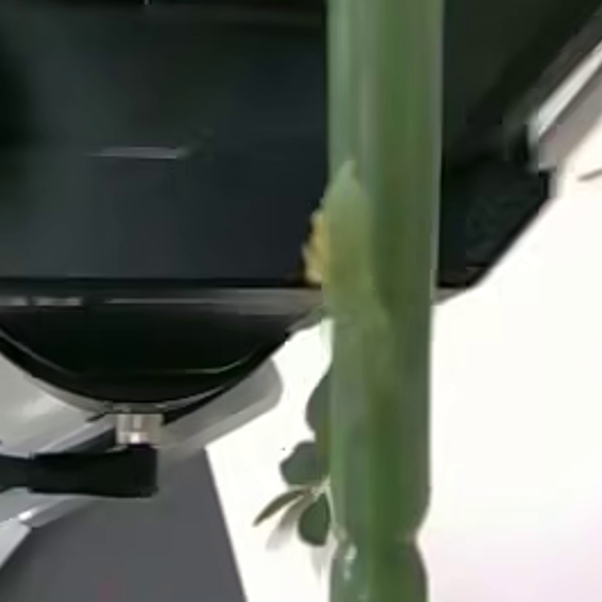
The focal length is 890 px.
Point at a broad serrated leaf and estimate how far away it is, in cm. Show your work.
Location: (306, 460)
Endpoints: (303, 442), (303, 485)
Size in the image = 485 - 442 = 43 px
Actual size ≈ 3.0 cm
Distance from the camera = focal length · actual size / size in the image = 890 · 3.0 / 43 = 62.1 cm
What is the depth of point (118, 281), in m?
0.12
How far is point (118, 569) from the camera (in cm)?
227.7
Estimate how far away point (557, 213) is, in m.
0.55
